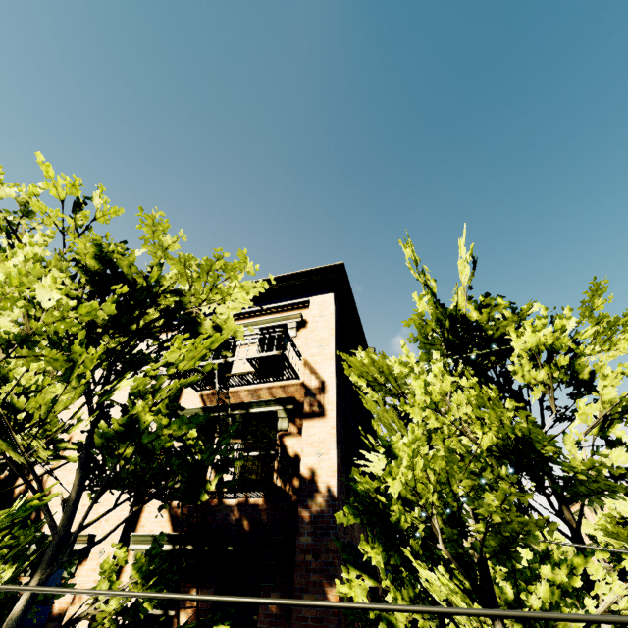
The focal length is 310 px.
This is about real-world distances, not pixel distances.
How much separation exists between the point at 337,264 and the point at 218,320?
5.87 m

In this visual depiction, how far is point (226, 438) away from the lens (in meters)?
4.79

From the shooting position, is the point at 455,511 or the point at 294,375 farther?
the point at 294,375

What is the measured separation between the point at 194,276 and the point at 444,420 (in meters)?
4.83

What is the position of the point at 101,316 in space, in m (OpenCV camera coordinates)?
(-2.49, 0.03, 3.68)

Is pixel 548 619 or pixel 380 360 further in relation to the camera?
pixel 380 360

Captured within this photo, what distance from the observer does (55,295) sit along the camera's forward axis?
3553mm

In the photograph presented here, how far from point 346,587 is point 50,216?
7.29 m

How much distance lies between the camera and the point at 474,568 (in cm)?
593

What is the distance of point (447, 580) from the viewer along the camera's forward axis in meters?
3.08

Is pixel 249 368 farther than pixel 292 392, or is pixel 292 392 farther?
pixel 249 368

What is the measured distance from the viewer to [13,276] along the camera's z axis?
314cm

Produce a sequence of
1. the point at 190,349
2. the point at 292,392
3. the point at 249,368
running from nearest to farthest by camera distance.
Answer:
the point at 190,349
the point at 292,392
the point at 249,368

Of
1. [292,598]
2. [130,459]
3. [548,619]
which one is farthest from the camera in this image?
[292,598]

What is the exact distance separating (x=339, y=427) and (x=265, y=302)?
5449mm

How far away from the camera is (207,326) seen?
5.71 metres

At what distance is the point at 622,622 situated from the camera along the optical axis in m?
1.28

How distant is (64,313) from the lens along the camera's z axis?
142 inches

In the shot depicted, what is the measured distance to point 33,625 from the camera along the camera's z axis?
12727 mm

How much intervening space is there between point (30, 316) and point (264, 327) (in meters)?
6.68

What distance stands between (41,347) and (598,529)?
28.7 metres

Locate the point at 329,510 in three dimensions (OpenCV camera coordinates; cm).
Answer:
(31, 400, 639)

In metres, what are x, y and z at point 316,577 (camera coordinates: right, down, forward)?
(0.04, 4.83, 5.76)
